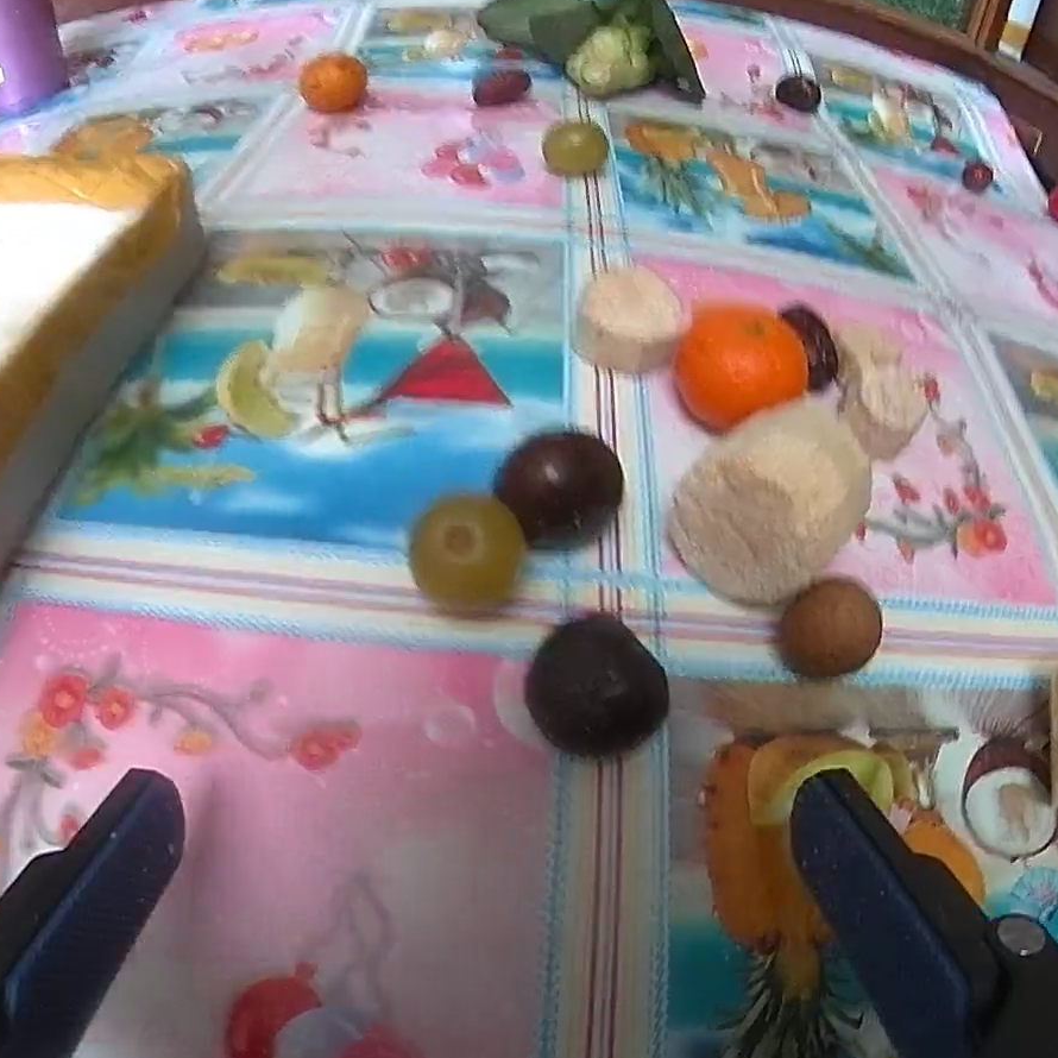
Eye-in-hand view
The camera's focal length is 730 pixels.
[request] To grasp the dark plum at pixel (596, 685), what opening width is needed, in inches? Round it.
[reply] For the dark plum at pixel (596, 685), the width is 1 inch.
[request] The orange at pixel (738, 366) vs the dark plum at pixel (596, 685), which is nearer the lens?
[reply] Between the orange at pixel (738, 366) and the dark plum at pixel (596, 685), the one closer to the camera is the dark plum.
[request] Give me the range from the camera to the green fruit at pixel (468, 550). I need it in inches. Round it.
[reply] The green fruit at pixel (468, 550) sits 5 inches from the camera.
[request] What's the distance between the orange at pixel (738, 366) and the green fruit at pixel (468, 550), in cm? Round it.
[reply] Taking depth into account, the orange at pixel (738, 366) and the green fruit at pixel (468, 550) are 8 centimeters apart.
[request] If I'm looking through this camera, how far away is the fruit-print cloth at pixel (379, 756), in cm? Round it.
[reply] The fruit-print cloth at pixel (379, 756) lies at roughly 13 centimeters from the camera.
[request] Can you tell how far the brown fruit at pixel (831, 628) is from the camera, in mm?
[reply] The brown fruit at pixel (831, 628) sits 130 millimeters from the camera.
